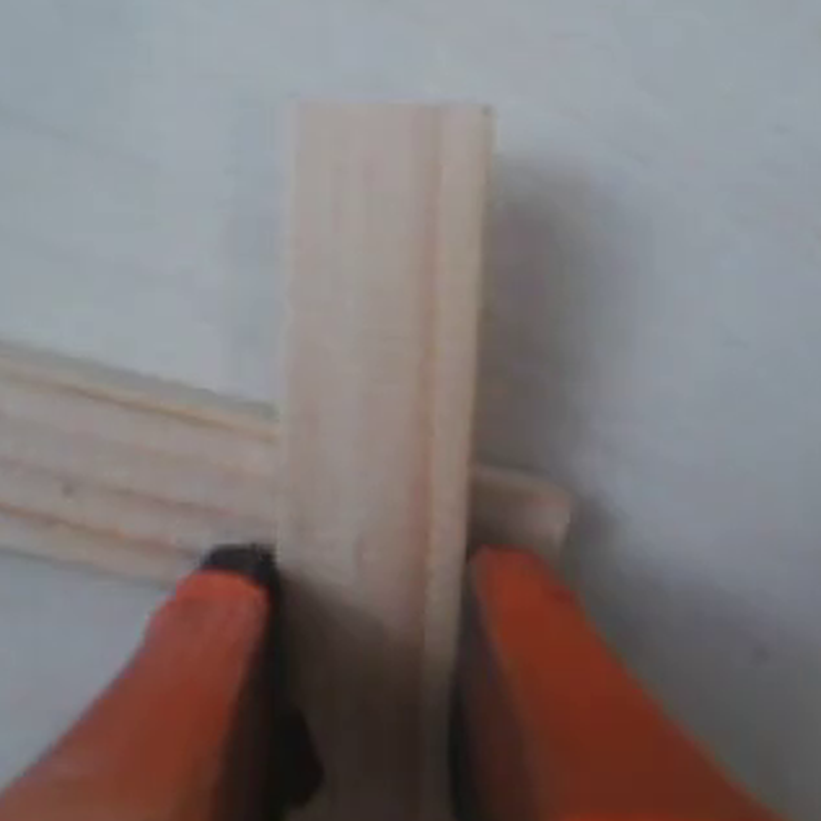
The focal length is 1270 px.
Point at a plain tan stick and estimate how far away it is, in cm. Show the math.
Pixel: (387, 177)
Endpoints: (278, 538), (464, 545)
Apparent size = sqrt((464 - 278)^2 + (545 - 538)^2) = 186 px
Real size: about 1.6 cm
Depth = focal length * real size / apparent size = 1270 * 1.6 / 186 = 10.9 cm
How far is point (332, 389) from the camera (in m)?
0.104
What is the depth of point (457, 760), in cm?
8.1
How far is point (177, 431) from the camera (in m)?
0.124
